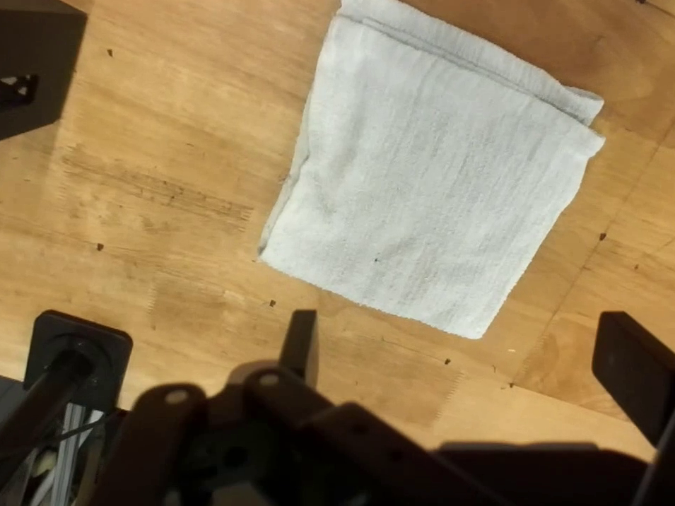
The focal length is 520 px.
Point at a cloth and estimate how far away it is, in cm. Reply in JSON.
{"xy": [447, 143], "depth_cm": 37.6}
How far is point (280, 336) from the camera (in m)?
0.442
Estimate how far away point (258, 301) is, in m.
0.428
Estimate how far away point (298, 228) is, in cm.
37.6
